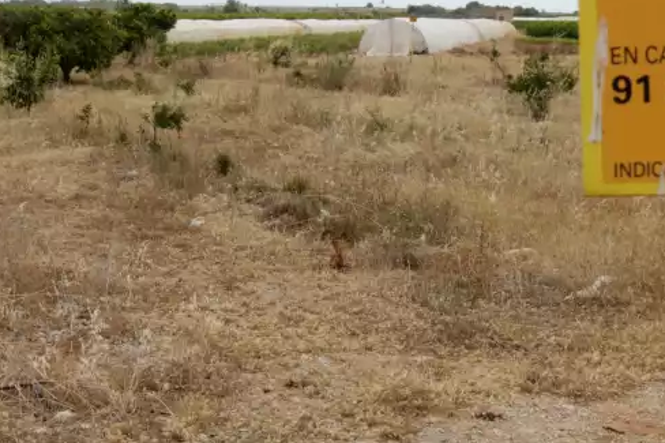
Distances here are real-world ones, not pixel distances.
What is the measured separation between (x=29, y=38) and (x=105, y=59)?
123 cm

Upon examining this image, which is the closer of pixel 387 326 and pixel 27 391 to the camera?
pixel 27 391

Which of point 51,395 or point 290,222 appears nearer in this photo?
point 51,395

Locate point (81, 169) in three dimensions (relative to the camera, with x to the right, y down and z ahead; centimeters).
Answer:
(-202, -42, 976)

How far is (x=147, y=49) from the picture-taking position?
23105 millimetres

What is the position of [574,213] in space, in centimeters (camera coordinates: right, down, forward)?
(170, -6, 828)

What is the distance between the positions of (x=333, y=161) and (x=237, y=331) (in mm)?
4498

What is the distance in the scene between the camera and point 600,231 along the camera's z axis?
7618 mm

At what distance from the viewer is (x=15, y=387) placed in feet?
16.7

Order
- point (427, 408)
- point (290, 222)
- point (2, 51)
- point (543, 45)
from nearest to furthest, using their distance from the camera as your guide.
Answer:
1. point (427, 408)
2. point (290, 222)
3. point (2, 51)
4. point (543, 45)

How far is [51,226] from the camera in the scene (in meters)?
7.85

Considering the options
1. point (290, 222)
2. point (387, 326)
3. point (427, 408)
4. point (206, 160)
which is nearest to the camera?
point (427, 408)

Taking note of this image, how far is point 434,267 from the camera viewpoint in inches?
271

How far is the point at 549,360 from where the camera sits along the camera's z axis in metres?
5.48

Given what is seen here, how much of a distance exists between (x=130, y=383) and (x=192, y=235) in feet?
9.52

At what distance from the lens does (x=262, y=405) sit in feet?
16.2

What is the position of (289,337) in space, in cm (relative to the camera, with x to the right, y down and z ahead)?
(-20, 56, 580)

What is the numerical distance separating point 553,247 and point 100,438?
139 inches

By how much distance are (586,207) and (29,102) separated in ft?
23.6

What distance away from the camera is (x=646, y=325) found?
5926 millimetres

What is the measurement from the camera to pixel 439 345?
18.8 feet

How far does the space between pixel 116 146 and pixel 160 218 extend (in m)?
2.64

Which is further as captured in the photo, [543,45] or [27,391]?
[543,45]
